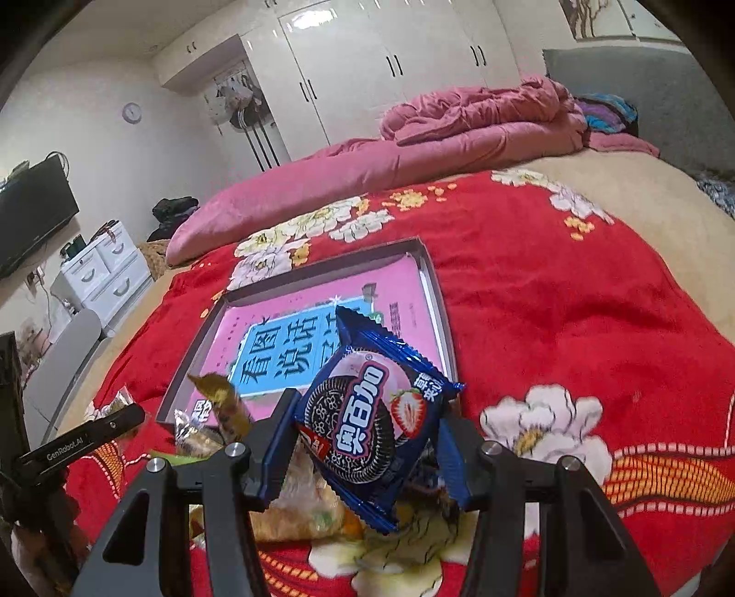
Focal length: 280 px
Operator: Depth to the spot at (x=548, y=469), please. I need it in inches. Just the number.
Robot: 2.6
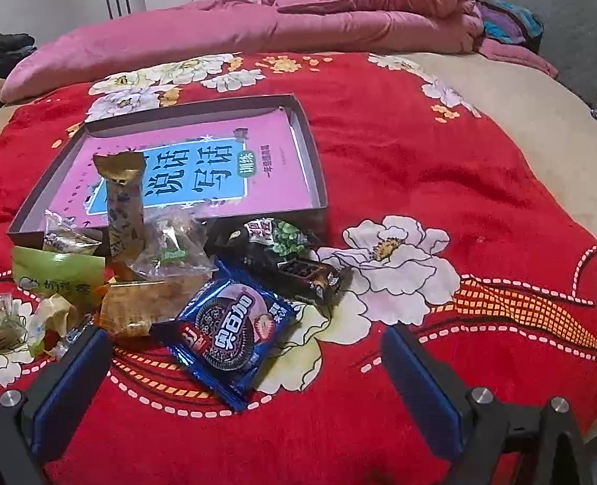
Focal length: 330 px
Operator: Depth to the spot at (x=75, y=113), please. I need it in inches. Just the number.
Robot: 17.3
